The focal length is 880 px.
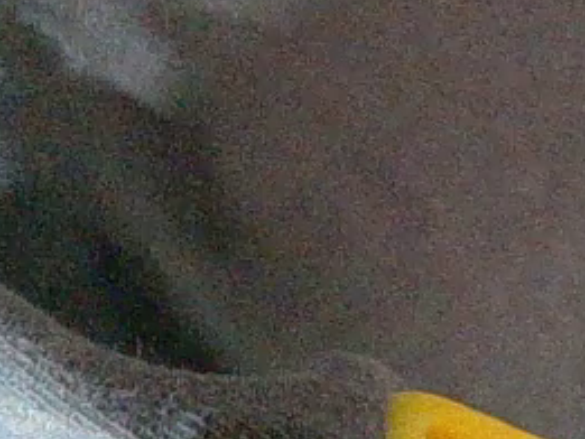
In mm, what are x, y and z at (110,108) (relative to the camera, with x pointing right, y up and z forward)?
(-42, 26, 210)

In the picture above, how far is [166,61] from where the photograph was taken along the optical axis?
213mm

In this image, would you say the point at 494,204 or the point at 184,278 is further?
the point at 494,204

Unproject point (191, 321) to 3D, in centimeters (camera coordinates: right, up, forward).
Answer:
(-2.5, -2.5, 23.2)

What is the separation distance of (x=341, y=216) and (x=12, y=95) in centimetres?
9.4

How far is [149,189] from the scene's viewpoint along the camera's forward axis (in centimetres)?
21.9

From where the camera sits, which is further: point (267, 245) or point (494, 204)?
point (494, 204)

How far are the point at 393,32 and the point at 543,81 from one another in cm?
5.8

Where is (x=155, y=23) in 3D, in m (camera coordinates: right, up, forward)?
(-0.033, 0.047, 0.210)

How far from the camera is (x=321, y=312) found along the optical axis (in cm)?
25.3

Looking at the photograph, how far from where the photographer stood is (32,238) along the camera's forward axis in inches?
8.30

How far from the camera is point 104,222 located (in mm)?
215

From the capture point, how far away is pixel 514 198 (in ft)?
0.903

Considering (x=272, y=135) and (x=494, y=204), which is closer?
(x=272, y=135)

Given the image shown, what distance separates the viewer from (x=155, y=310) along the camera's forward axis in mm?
228

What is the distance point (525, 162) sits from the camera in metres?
0.272

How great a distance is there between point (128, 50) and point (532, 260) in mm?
151

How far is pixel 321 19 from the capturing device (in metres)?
0.228

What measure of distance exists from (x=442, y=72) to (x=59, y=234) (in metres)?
0.113

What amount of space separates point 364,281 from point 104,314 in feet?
0.243

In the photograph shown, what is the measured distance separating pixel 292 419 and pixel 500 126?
202 millimetres
